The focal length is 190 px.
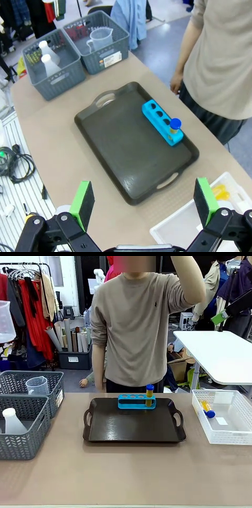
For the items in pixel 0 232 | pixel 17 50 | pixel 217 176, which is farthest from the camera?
pixel 17 50

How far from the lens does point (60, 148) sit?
67.6 centimetres

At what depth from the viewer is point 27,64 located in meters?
0.743

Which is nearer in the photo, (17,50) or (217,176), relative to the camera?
(217,176)

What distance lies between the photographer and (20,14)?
1316 mm

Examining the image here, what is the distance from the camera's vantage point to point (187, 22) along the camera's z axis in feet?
7.788

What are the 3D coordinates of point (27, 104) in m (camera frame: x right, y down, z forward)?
(-0.449, -0.097, 0.788)

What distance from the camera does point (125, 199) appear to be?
21.49 inches

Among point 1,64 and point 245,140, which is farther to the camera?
point 1,64

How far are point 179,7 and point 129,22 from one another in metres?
1.496

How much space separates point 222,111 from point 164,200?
38.1cm

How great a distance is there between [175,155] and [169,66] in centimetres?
159.1

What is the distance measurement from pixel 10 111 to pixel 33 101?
4.562ft

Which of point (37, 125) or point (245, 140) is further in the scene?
point (245, 140)

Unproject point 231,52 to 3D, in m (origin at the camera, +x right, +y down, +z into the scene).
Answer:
(0.302, -0.217, 0.464)

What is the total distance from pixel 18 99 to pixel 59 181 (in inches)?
18.21

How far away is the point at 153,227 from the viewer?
0.488 meters

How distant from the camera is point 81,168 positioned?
24.99 inches

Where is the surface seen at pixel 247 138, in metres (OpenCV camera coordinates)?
(1.111, 0.110, 1.501)

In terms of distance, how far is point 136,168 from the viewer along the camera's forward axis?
611 millimetres

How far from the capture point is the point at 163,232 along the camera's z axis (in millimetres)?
515

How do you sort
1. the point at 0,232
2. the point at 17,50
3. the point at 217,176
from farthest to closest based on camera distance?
the point at 17,50 > the point at 0,232 > the point at 217,176

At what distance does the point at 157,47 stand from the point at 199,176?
1930 mm
